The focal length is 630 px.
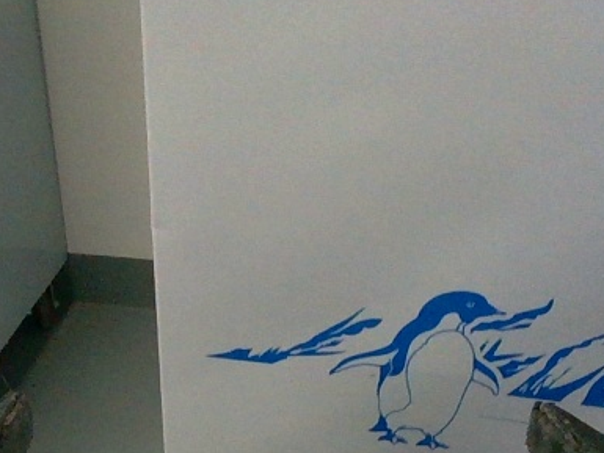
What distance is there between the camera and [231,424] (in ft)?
1.453

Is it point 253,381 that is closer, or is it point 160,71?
point 160,71

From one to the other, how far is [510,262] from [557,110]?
0.283 ft

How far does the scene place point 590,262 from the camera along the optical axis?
1.205 feet

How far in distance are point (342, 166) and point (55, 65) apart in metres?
0.719

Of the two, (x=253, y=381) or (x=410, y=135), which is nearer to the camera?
(x=410, y=135)

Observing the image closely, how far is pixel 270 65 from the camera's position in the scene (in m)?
0.331

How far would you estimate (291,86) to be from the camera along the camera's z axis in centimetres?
33.5

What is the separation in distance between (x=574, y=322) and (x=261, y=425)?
0.703 feet

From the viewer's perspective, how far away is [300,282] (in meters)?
0.388

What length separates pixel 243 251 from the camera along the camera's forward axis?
382 mm

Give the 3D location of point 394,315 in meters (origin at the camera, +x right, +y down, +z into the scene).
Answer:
(0.056, 0.055, 0.392)

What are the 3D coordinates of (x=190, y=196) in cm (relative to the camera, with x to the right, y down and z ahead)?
(-6.6, -1.7, 36.9)

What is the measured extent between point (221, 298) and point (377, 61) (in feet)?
0.558

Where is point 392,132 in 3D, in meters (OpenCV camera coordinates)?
(0.047, -0.048, 0.342)

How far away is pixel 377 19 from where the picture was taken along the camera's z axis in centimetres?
31.9

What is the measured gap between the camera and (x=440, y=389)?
0.414 metres

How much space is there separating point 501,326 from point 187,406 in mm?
220

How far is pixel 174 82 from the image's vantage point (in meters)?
0.339

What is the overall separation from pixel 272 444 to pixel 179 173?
0.701ft
